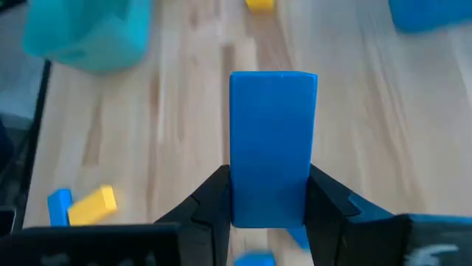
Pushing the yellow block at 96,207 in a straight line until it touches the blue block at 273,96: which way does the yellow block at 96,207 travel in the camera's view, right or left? right
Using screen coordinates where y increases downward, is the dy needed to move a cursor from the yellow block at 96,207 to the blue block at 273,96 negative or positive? negative
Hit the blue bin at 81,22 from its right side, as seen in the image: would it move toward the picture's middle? no
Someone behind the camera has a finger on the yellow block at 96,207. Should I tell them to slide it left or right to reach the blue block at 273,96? right
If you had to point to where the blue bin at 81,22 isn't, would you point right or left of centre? right
